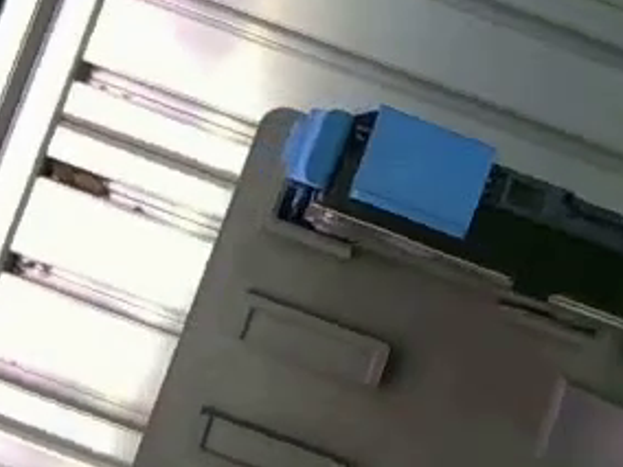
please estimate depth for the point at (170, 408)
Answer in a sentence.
It's 33.1 cm away.
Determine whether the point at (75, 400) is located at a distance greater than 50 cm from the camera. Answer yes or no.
no
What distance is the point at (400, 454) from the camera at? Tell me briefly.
33.2 cm.
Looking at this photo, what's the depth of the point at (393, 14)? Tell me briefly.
34.4 cm, roughly.
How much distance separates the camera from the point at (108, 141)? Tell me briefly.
About 34.2 cm from the camera.
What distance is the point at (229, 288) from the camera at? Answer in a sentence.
It's about 33.2 cm away.
